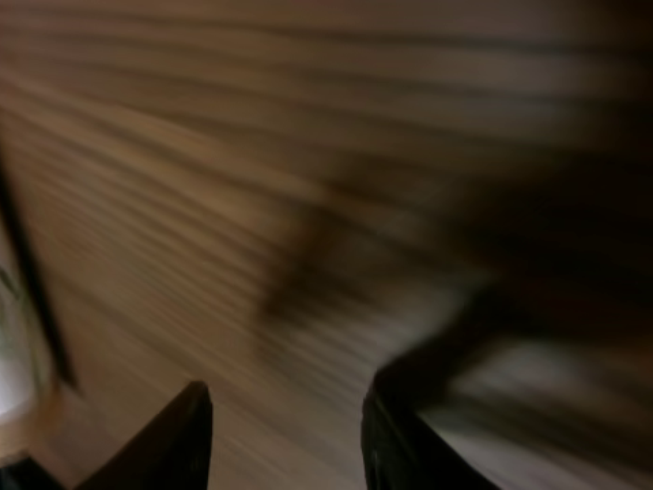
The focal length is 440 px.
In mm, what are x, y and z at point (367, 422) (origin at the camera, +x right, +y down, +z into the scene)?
(8, 37, 92)

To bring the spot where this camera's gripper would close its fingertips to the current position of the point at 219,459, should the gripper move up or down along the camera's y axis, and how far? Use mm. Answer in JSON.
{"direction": "down", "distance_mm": 43}

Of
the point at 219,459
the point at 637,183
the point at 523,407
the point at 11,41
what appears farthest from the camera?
the point at 219,459

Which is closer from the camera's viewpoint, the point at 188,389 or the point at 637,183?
the point at 637,183

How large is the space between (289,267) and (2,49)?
9.6cm

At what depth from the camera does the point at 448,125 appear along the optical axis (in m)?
0.064

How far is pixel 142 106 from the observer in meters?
0.092

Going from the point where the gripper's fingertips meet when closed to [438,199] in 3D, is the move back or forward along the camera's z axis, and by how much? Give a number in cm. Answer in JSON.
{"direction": "back", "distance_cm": 2.4}

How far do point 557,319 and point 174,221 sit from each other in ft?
0.268

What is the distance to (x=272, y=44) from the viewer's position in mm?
71

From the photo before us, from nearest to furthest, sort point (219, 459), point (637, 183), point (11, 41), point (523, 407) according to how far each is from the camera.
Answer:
point (637, 183) < point (523, 407) < point (11, 41) < point (219, 459)

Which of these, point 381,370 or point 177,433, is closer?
point 177,433

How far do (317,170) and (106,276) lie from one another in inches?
3.64

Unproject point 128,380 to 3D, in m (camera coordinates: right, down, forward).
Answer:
(-0.077, 0.053, 0.166)

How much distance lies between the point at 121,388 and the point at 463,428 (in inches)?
5.53

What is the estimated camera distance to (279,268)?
9.5 centimetres

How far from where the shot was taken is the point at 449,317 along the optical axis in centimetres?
8.0

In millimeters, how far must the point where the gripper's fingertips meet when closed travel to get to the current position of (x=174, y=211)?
51

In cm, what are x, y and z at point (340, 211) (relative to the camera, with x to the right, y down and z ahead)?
(0.2, -0.6, 8.0)

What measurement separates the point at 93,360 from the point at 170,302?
80 millimetres

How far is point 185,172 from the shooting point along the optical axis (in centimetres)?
9.5

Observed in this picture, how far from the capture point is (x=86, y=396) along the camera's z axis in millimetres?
202

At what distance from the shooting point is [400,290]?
3.23 inches

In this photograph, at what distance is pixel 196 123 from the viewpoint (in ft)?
0.284

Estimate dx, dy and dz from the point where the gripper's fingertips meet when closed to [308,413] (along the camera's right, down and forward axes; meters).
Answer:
(0.004, 0.009, 0.020)

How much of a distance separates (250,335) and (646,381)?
79 millimetres

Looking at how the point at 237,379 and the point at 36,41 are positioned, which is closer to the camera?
the point at 36,41
